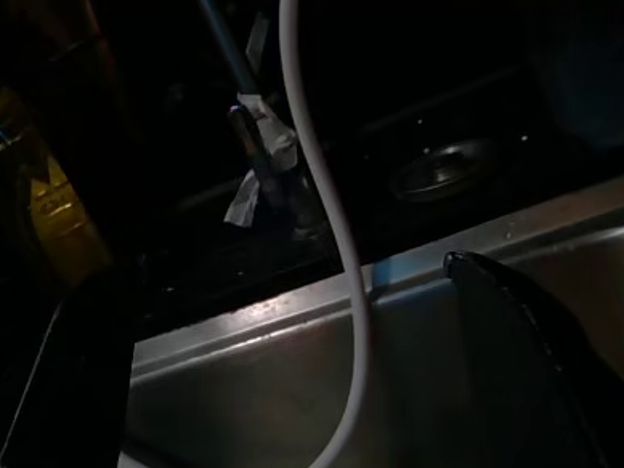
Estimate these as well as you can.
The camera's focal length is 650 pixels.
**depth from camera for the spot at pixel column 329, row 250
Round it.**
In this image, the depth of the spot at pixel column 329, row 250 is roughly 47 centimeters.

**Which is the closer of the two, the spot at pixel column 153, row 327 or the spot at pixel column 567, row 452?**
Of the spot at pixel column 153, row 327 and the spot at pixel column 567, row 452, the lower depth value goes to the spot at pixel column 567, row 452.

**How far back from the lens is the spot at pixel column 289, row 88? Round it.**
From where the picture was taken, the spot at pixel column 289, row 88 is about 38 centimeters away.

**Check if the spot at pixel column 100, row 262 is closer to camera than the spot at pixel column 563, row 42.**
No.

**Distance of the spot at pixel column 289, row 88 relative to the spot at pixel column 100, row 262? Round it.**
The spot at pixel column 289, row 88 lies at a distance from the spot at pixel column 100, row 262 of about 24 centimeters.

